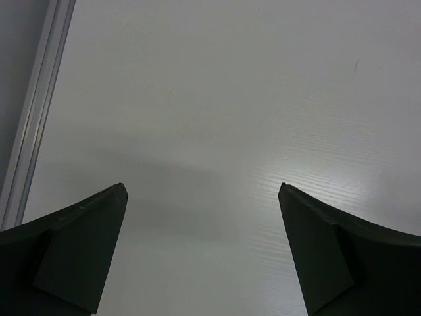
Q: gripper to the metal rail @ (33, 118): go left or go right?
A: left
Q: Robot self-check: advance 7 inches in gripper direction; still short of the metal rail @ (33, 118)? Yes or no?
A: no
